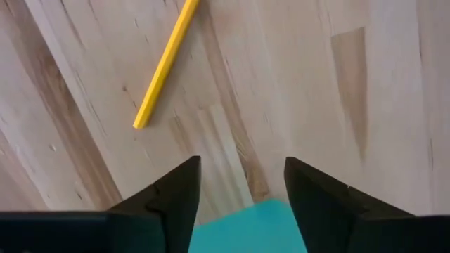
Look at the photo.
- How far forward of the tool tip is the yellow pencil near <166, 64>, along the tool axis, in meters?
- 0.053m.
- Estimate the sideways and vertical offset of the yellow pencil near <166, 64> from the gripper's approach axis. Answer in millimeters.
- 48mm left / 44mm up.
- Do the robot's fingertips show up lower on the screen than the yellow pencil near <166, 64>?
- Yes.
